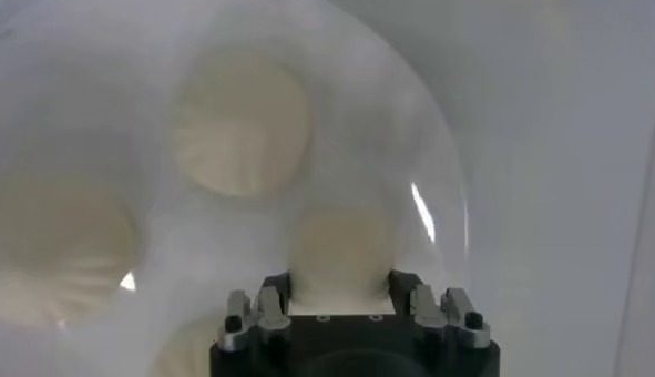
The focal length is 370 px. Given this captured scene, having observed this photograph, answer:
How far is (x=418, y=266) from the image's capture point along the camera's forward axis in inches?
9.82

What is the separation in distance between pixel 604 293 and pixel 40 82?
1.423 ft

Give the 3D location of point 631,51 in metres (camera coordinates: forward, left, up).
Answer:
(0.301, -0.248, 0.112)

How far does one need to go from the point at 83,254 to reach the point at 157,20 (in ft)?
0.43

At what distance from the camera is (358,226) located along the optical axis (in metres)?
0.23

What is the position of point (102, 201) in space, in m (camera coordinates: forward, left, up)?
(0.200, 0.125, -0.007)

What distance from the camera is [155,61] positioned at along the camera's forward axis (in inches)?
7.85

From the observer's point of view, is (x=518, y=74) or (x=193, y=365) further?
(x=518, y=74)

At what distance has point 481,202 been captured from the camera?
10.73 inches

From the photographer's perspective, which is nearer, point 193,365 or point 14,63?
point 14,63

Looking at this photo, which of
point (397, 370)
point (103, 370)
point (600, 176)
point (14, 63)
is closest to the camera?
point (397, 370)

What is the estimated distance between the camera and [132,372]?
0.21 metres

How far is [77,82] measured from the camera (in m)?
0.19

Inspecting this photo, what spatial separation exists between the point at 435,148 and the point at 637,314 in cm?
26.2

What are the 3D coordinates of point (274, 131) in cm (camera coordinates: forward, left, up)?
(22.5, 3.3, 3.5)

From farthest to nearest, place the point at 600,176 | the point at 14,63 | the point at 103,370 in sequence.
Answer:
the point at 600,176, the point at 103,370, the point at 14,63

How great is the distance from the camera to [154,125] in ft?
0.68

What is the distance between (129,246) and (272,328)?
0.363 ft

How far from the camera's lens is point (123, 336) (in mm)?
209

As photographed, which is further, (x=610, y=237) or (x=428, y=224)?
(x=610, y=237)

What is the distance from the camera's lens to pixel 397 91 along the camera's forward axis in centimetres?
22.3

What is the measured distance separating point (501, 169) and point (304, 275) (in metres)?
0.17

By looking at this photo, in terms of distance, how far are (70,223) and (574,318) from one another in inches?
14.92
